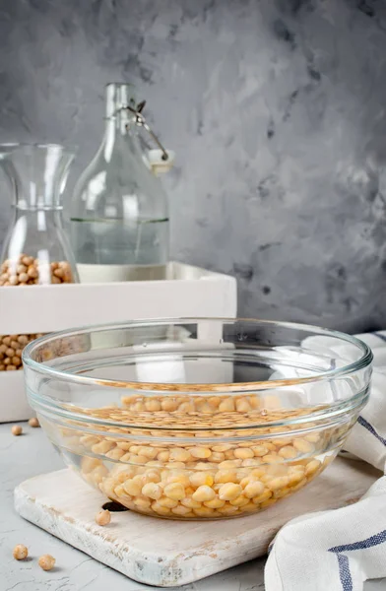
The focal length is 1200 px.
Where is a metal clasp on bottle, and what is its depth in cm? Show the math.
Position in the image: (146, 126)
Edges: (129, 104), (166, 160)
Apparent size = sqrt((166 - 129)**2 + (160 - 104)**2) = 67 px
True size ~ 6.1 cm
Distance = focal length * true size / apparent size = 1200 * 6.1 / 67 = 109.3 cm
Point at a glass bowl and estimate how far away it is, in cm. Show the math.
Position in the image: (197, 410)
Edges: (34, 407), (359, 410)
Apparent size = sqrt((359 - 34)**2 + (410 - 407)**2) = 325 px
True size ~ 19.8 cm
Distance = focal length * true size / apparent size = 1200 * 19.8 / 325 = 73.1 cm
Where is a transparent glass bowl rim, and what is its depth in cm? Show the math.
Position in the image: (194, 388)
Edges: (23, 359), (371, 359)
Apparent size = 371 - 23 = 348 px
True size ~ 20.8 cm
Distance = focal length * true size / apparent size = 1200 * 20.8 / 348 = 71.7 cm
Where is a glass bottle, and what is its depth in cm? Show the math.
Position in the image: (119, 204)
Edges: (119, 84), (119, 279)
Apparent size = 279 - 84 = 195 px
True size ~ 17.7 cm
Distance = focal length * true size / apparent size = 1200 * 17.7 / 195 = 108.9 cm
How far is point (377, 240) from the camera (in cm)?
141.4
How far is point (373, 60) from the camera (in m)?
1.365
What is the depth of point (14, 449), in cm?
94.3
